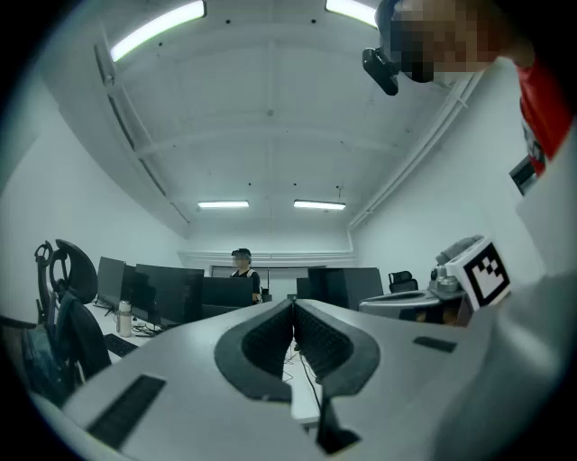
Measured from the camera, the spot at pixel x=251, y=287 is 1.00 meters away.
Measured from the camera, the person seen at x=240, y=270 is 1.62 meters away.
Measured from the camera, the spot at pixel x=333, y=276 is 0.67 meters away.
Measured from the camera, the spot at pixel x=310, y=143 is 2.21 meters away.
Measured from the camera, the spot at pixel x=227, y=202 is 2.76 meters away.
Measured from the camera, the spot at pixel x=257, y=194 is 3.31 meters away.
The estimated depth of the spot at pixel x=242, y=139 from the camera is 2.10 meters.
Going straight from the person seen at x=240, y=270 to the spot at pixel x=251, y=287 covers 0.69 meters.
